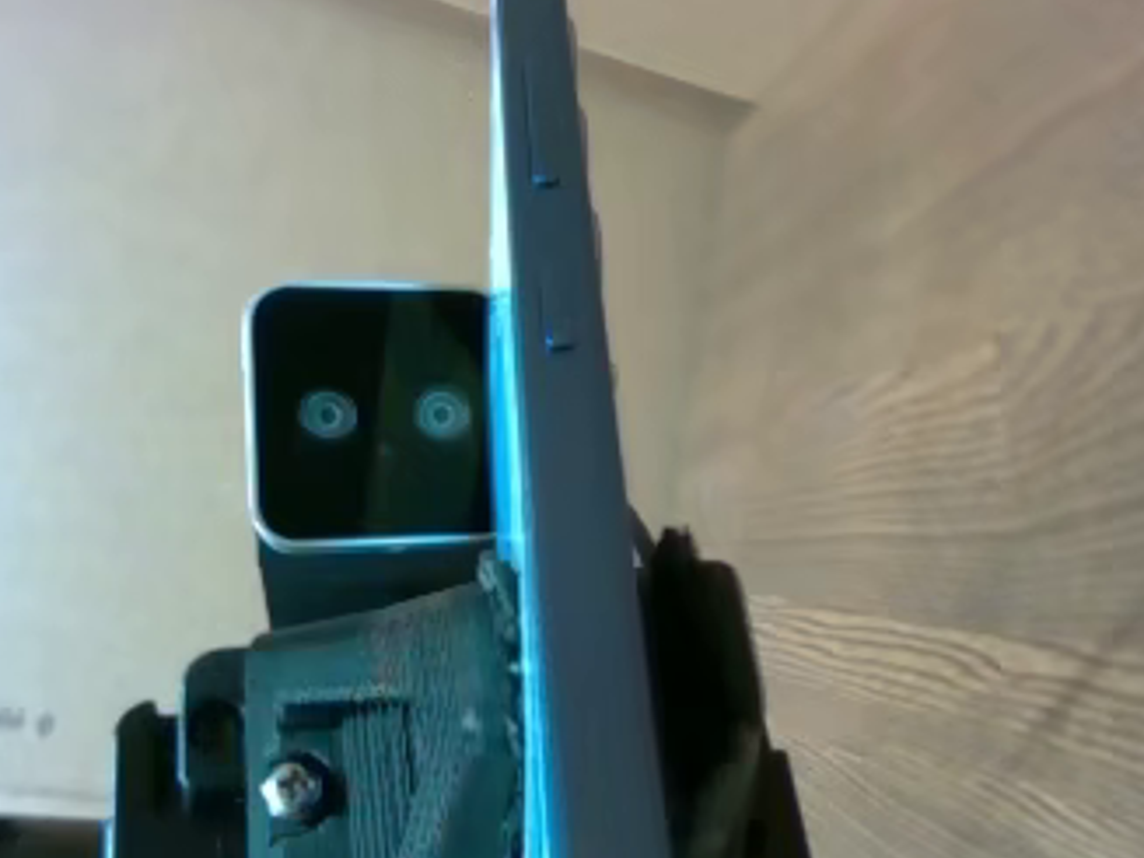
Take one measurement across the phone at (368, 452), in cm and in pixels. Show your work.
Real span ~ 4.2 cm
Edge pixels: (366, 284), (370, 543)
Apparent span = sqrt((370 - 366)**2 + (543 - 284)**2) = 259 px
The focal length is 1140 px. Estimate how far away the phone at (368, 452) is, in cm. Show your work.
Depth = focal length * real span / apparent span = 1140 * 4.2 / 259 = 18.5 cm
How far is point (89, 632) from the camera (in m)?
0.771
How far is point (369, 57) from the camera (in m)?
0.807
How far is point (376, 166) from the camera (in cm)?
81.0
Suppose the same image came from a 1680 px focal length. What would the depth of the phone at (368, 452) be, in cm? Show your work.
Depth = focal length * real span / apparent span = 1680 * 4.2 / 259 = 27.2 cm
